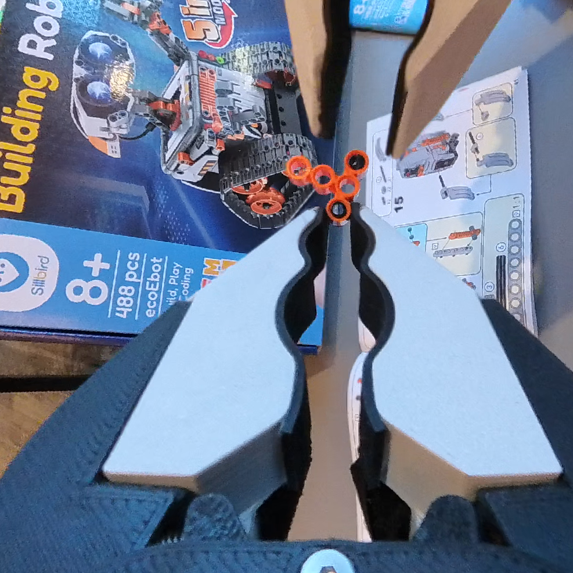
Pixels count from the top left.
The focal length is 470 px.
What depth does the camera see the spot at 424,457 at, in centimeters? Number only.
6.7
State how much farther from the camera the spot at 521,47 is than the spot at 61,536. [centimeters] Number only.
21.8
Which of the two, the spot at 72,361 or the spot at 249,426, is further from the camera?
spot at 72,361
